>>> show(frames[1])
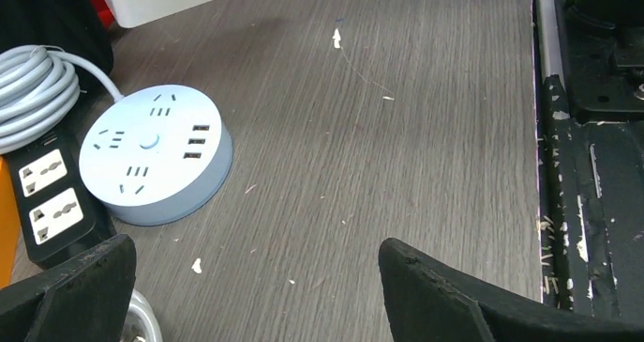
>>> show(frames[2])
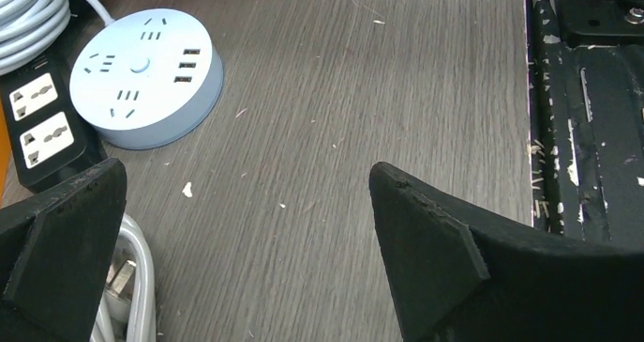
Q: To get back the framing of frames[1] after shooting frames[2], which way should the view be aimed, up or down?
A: up
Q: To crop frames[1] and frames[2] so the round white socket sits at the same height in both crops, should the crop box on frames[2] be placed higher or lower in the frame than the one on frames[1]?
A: higher
